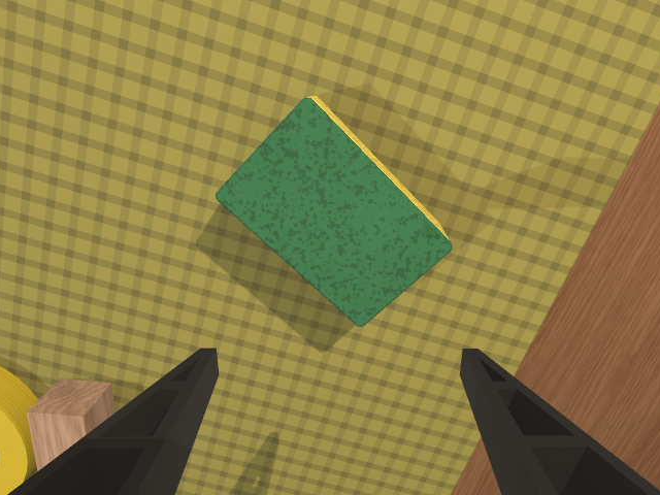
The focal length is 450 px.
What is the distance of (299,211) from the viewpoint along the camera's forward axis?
22.3 centimetres

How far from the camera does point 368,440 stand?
318 millimetres

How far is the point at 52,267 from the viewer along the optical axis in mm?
285

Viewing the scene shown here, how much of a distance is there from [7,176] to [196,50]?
13.3 centimetres

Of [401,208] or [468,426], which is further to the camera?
[468,426]

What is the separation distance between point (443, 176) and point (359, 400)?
0.16 m

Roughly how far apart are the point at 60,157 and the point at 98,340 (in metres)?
0.12

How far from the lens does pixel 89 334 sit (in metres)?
0.30

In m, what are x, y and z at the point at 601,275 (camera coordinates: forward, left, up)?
(1.150, -0.711, -0.074)

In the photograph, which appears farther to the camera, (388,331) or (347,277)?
(388,331)

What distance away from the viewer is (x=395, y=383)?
30.1cm

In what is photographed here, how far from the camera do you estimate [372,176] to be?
0.21m

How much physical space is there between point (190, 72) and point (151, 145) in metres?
0.05

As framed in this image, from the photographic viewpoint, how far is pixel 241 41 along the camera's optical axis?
0.771 ft

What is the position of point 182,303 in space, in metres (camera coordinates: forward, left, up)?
(0.289, 0.092, -0.035)

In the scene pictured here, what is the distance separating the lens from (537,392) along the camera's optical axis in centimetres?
128.2

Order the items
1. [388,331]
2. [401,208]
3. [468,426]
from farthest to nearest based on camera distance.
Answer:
[468,426] → [388,331] → [401,208]
